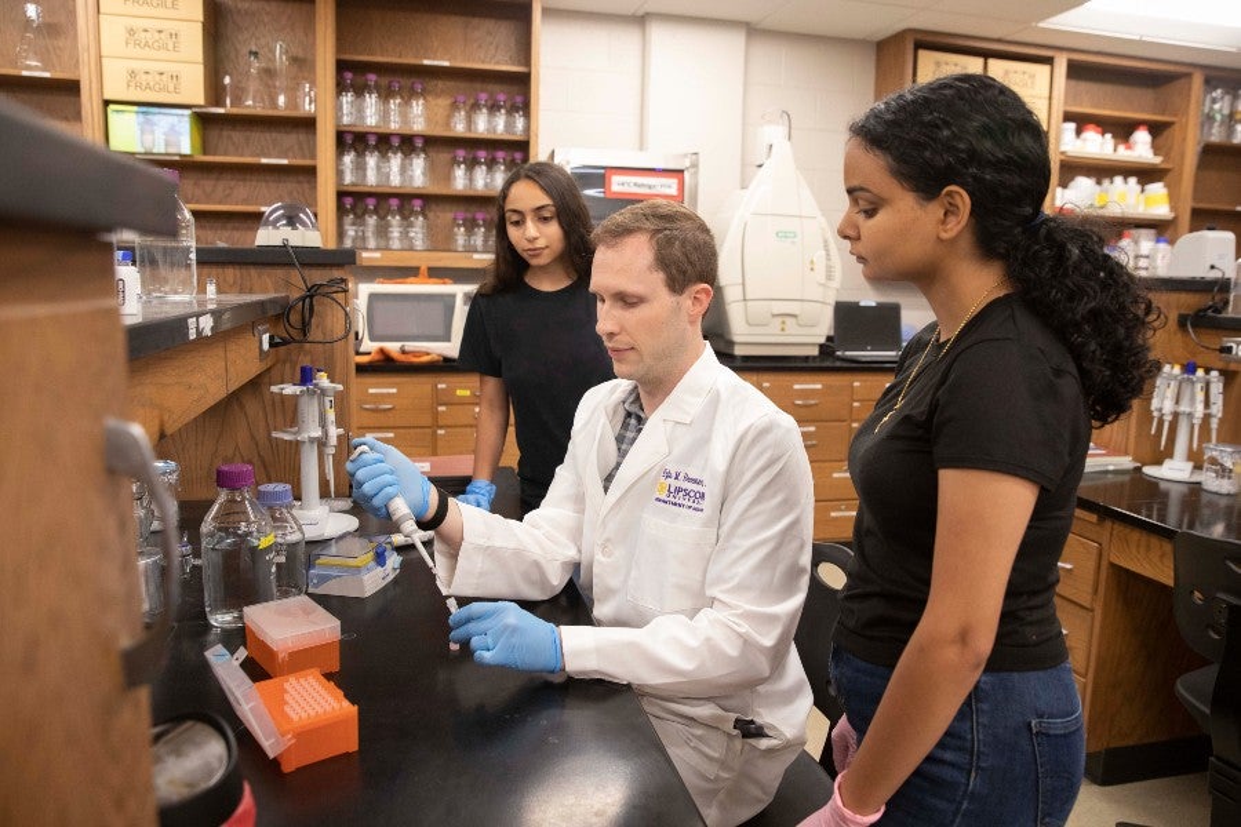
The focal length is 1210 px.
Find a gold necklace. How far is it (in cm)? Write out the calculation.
Location: (938, 354)
Edges: (874, 432), (1001, 276)
Size in pixels = sqrt((1001 - 874)**2 + (432 - 276)**2) = 201 px
Actual size ~ 25.8 cm
Depth = focal length * actual size / size in pixels = 1210 * 25.8 / 201 = 155.3 cm
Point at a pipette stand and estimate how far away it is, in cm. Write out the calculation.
Location: (309, 458)
Edges: (302, 368), (323, 539)
Size in pixels = sqrt((323 - 302)**2 + (539 - 368)**2) = 172 px
Actual size ~ 30.8 cm
Depth = focal length * actual size / size in pixels = 1210 * 30.8 / 172 = 216.7 cm
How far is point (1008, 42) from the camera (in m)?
5.203
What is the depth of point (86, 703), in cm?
86.2
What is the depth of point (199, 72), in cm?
428.1
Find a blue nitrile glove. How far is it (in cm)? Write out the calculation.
Location: (506, 636)
Edges: (448, 616), (559, 654)
Size in pixels = sqrt((559 - 448)**2 + (654 - 616)**2) = 117 px
Actual size ~ 15.1 cm
Depth = focal length * actual size / size in pixels = 1210 * 15.1 / 117 = 156.2 cm
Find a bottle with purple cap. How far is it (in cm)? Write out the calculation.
Location: (236, 549)
Edges: (235, 627), (239, 462)
Size in pixels = sqrt((239 - 235)**2 + (627 - 462)**2) = 165 px
Actual size ~ 24.7 cm
Depth = focal length * actual size / size in pixels = 1210 * 24.7 / 165 = 181.1 cm
